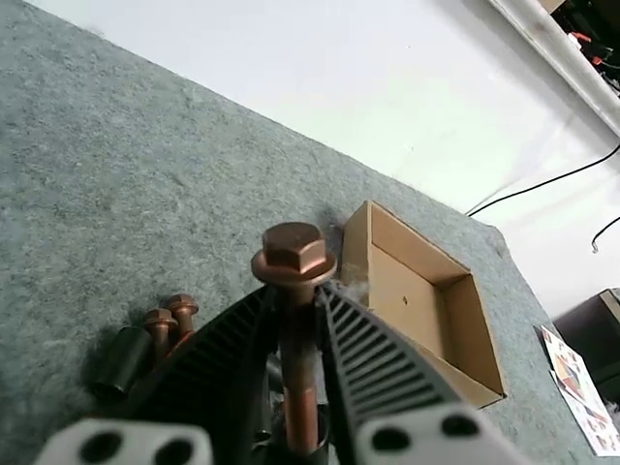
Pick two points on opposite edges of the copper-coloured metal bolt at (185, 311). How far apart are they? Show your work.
Physical size ≈ 1.3 cm
Opposite edges: (174, 318), (197, 305)
Apparent size = √((197 − 174)² + (318 − 305)²) = 26 px
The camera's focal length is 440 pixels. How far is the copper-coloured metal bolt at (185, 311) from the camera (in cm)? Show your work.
Depth = focal length × physical size ÷ apparent size = 440 × 1.3 ÷ 26 = 22.0 cm
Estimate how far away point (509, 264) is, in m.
0.60
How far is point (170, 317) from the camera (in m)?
0.22
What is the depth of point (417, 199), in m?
0.54
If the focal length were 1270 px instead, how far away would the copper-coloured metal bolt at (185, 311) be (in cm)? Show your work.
Depth = focal length × physical size ÷ apparent size = 1270 × 1.3 ÷ 26 = 63.5 cm
